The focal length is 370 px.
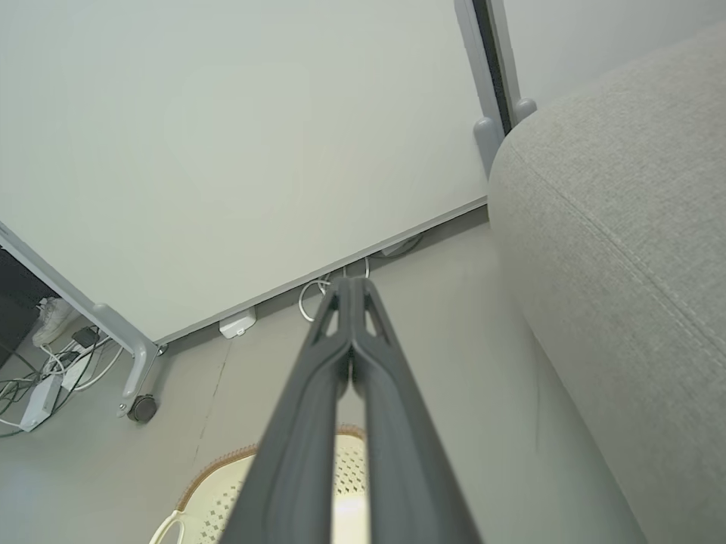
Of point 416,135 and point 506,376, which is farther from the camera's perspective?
point 416,135

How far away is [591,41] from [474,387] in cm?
61.7

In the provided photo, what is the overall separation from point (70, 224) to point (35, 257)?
0.14m

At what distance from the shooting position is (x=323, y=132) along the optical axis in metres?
0.67

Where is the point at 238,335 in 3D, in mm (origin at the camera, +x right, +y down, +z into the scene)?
(-322, 165, 944)

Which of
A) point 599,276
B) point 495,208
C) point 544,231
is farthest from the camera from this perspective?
point 495,208

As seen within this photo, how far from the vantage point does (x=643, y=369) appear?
0.21 m

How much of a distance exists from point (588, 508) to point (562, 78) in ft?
2.20

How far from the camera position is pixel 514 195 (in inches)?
14.63

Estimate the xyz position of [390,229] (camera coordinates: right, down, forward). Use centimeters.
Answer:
(5.9, -9.3, 81.1)

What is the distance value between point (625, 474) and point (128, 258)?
0.90m

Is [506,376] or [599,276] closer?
[599,276]

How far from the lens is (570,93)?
15.97 inches

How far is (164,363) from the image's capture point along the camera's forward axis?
3.286 feet

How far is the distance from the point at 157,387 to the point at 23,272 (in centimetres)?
108.7

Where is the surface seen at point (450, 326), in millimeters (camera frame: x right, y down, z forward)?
(159, 101, 680)

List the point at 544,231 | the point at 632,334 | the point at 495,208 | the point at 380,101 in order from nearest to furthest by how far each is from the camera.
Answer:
the point at 632,334, the point at 544,231, the point at 495,208, the point at 380,101

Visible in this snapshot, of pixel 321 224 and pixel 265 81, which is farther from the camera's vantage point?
pixel 321 224

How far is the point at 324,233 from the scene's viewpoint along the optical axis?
0.80m

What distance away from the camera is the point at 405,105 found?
658 millimetres

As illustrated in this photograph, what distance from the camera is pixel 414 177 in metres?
0.74

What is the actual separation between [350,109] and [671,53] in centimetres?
45.3

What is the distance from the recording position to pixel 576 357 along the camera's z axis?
30.2cm
